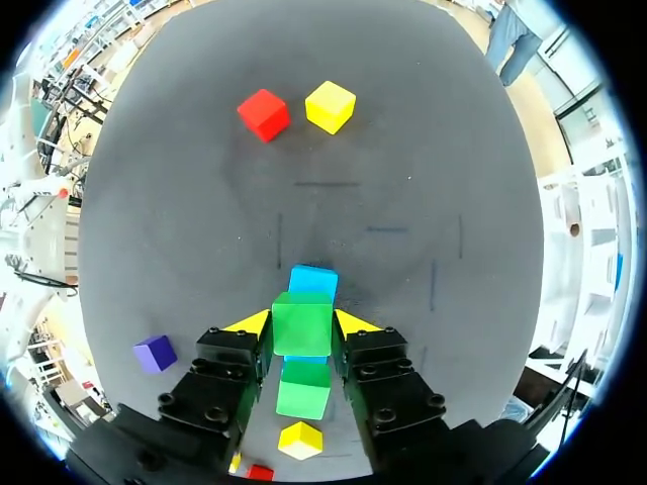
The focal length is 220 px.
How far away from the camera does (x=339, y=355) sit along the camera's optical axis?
0.274ft

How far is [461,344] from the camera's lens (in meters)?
0.152

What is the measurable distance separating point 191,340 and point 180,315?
0.025 m

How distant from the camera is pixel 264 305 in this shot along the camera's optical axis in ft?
0.533

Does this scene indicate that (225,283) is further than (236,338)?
Yes

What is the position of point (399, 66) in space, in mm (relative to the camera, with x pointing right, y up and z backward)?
(104, 198, -174)

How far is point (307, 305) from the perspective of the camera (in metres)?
0.098

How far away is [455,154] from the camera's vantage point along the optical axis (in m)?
0.165

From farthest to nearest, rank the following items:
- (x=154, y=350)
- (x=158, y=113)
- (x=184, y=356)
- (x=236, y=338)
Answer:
(x=158, y=113) > (x=184, y=356) > (x=154, y=350) > (x=236, y=338)

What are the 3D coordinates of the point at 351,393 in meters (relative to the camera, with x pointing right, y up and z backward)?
(0.015, -0.059, -0.063)

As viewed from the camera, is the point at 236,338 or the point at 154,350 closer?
the point at 236,338

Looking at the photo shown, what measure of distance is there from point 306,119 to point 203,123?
0.350ft

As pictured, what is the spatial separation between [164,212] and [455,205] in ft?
0.901

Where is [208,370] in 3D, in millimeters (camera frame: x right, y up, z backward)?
(-38, -50, -62)

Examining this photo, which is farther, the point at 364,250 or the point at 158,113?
the point at 158,113

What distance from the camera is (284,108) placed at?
149mm

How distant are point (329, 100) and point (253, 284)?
15.9 cm

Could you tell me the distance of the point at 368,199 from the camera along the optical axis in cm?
16.6

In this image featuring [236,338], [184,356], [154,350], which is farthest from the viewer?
[184,356]

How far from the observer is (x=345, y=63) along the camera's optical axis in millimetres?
177

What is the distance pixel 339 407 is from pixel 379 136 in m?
0.254

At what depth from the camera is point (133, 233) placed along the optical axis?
0.172m

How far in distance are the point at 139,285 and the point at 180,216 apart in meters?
0.093
